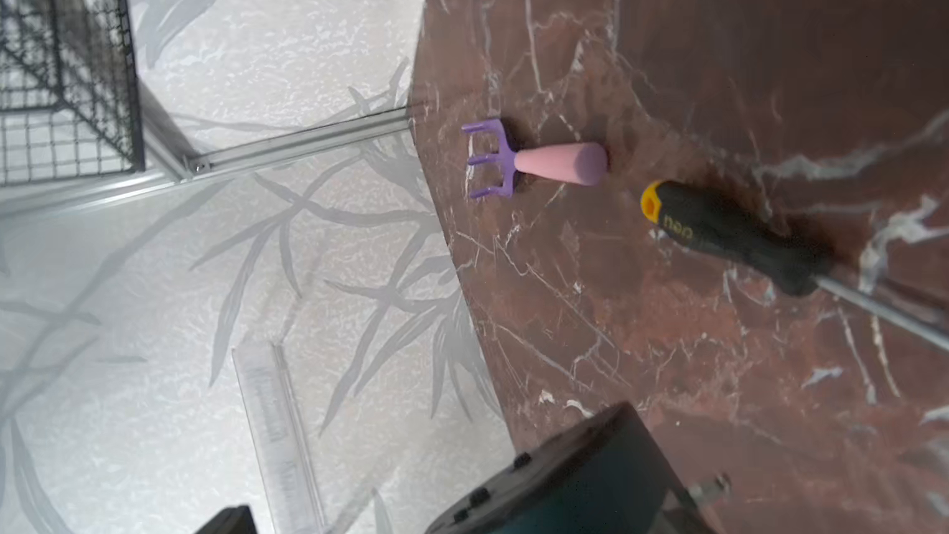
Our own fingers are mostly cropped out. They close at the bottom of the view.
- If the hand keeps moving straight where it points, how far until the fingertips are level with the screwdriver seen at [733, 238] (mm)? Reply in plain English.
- Measured along the approach axis, the fingertips are short of the screwdriver seen at [733, 238] by 116mm.
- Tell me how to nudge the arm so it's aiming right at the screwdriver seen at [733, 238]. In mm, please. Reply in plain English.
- Pointing the fingers straight at the screwdriver seen at [733, 238] calls for a shift of 127mm right and 21mm up.
